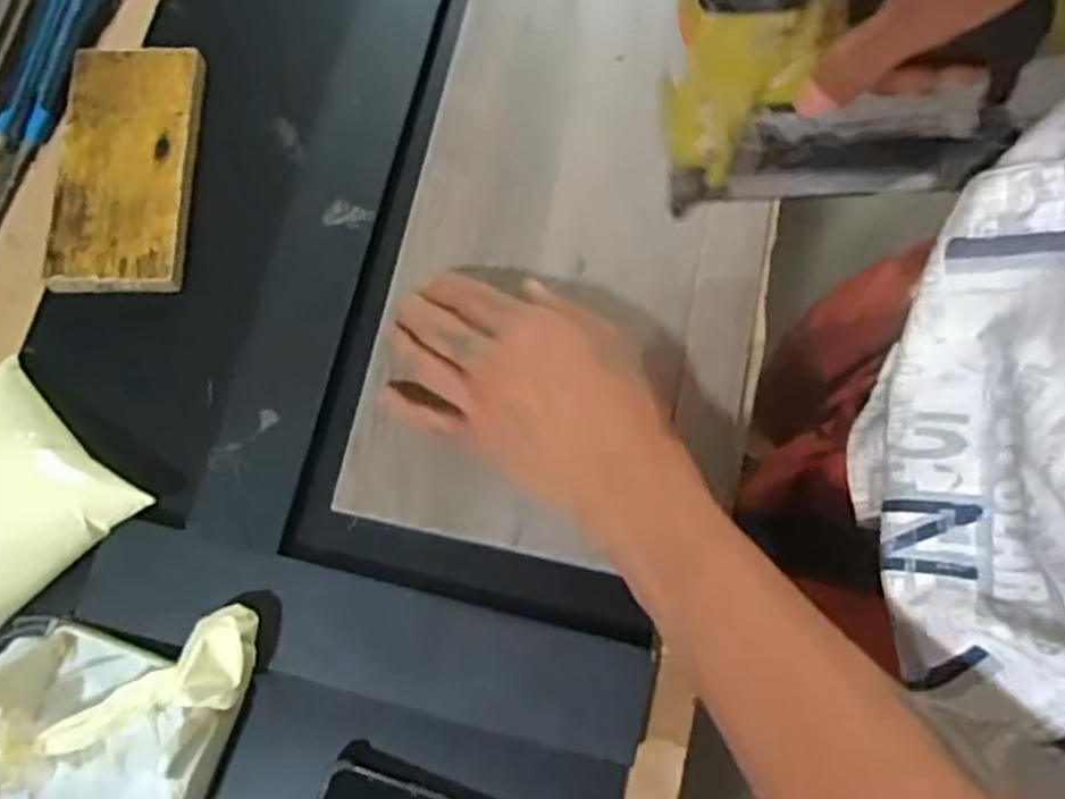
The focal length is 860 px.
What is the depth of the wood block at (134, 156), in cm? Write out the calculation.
Opposite edges: (138, 49), (111, 293)
True size ≈ 14.5 cm
Size in pixels = √((138 - 111)² + (293 - 49)²) = 245 px
Distance = focal length × true size / size in pixels = 860 × 14.5 / 245 = 50.9 cm
